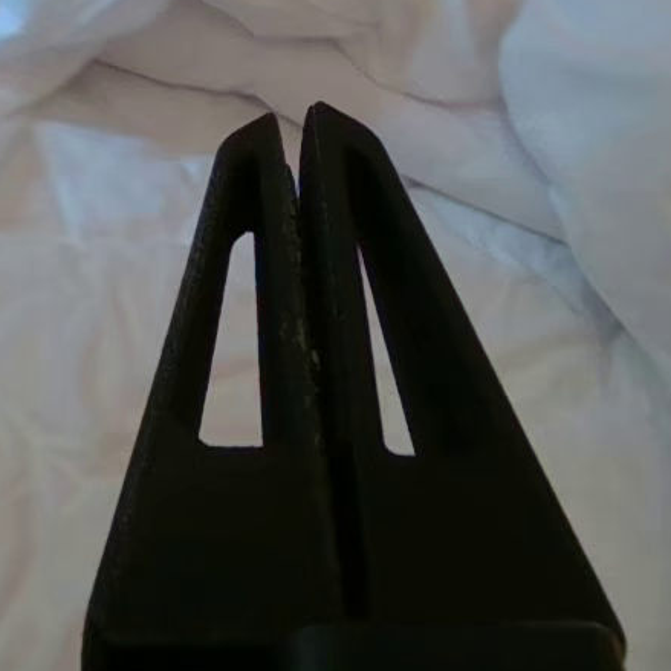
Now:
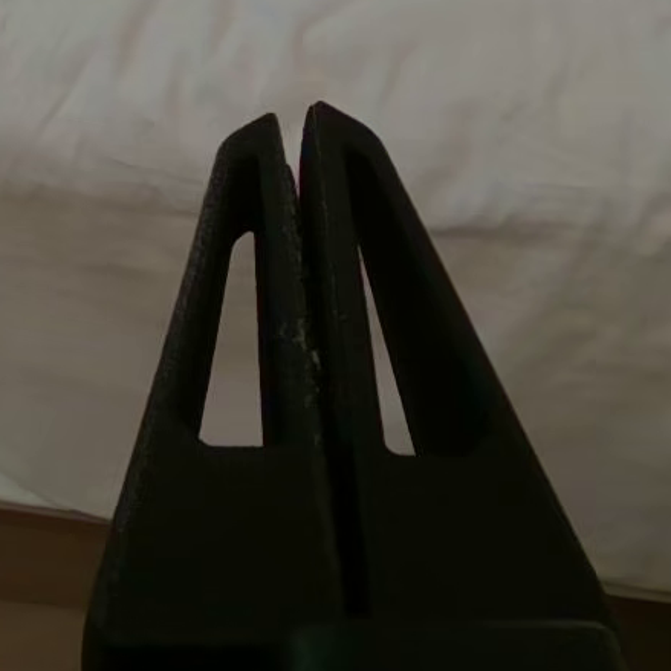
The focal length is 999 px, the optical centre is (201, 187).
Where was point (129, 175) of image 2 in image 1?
out of view
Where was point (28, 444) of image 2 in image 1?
out of view
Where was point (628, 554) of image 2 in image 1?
out of view
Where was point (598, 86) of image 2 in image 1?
out of view
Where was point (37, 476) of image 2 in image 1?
out of view
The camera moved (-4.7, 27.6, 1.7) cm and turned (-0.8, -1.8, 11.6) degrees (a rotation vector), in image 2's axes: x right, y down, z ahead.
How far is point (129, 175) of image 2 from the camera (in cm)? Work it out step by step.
Match in image 1: out of view, so can't triangulate
Estimated depth ≈ 43.2 cm
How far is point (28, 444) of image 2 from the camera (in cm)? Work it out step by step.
Match in image 1: out of view, so can't triangulate
Estimated depth ≈ 52.2 cm
